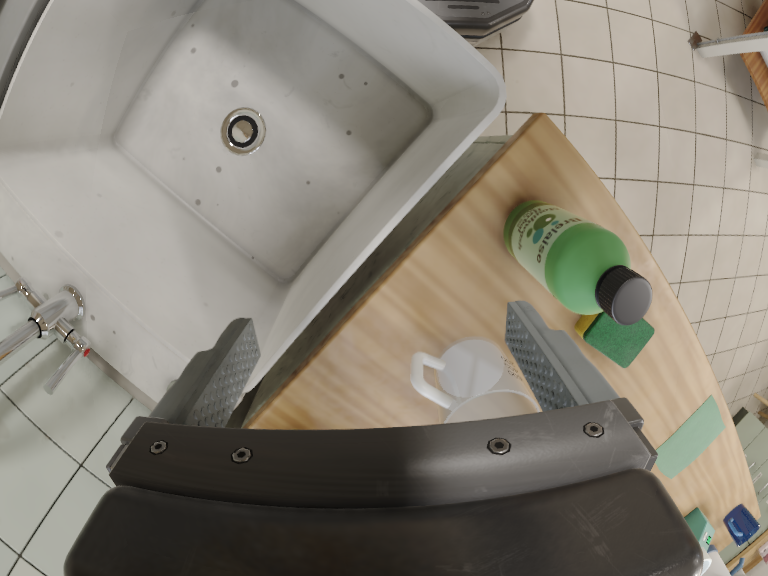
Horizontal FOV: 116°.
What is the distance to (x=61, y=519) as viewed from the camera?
253 mm

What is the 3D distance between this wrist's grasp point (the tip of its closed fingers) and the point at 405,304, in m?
0.245

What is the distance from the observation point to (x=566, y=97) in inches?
42.13

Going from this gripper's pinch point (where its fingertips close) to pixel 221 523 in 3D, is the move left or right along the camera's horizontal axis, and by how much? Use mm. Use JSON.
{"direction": "left", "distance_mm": 25}

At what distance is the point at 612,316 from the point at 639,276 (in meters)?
0.031

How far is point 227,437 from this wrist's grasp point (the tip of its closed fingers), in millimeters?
97

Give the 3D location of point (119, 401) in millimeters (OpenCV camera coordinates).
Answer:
(-378, 162, 435)

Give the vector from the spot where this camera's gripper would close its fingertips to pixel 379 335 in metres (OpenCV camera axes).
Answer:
(-0.003, 0.034, 0.257)

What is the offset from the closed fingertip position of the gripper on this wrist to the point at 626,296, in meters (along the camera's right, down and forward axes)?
(0.151, -0.013, 0.038)

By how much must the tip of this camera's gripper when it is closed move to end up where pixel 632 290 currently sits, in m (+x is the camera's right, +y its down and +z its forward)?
(0.155, -0.017, 0.037)

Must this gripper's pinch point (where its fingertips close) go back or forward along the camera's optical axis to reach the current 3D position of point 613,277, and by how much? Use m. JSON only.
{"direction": "forward", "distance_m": 0.046}

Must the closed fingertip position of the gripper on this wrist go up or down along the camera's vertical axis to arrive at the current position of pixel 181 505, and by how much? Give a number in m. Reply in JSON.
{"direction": "down", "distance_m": 0.020}

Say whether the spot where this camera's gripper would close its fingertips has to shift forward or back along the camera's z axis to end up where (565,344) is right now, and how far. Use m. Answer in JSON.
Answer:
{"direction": "back", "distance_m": 0.043}

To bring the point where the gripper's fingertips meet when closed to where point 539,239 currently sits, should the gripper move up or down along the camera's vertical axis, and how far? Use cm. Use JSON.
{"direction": "up", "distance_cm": 5.7}

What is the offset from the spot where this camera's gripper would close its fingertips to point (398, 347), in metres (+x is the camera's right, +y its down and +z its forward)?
(0.018, 0.049, 0.263)

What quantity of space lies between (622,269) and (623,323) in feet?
0.113

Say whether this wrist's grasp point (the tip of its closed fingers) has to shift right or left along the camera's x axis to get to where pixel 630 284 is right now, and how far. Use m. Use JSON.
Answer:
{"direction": "right", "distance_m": 0.152}

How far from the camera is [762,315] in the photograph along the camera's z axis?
4.559 ft

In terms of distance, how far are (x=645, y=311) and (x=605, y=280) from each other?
1.39 inches

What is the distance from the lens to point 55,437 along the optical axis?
31.7 centimetres
